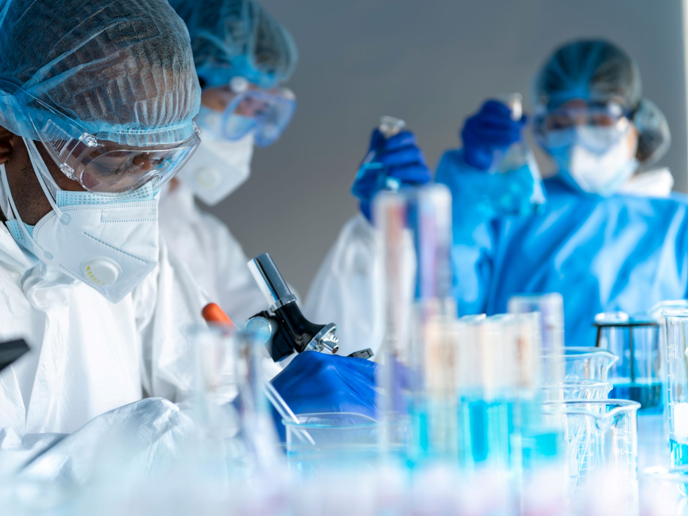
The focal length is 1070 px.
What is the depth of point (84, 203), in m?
0.840
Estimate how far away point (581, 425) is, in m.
0.646
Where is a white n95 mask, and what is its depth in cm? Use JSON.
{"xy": [90, 231], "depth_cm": 84.6}
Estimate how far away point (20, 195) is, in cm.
84.9
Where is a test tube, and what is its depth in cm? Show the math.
Location: (413, 299)
Opposite edges: (411, 450), (418, 189)
Size in pixels = √((418 − 411)² + (450 − 189)²) = 261 px
True size ≈ 13.0 cm
Depth = focal length × true size ÷ size in pixels = 1070 × 13.0 ÷ 261 = 53.3 cm
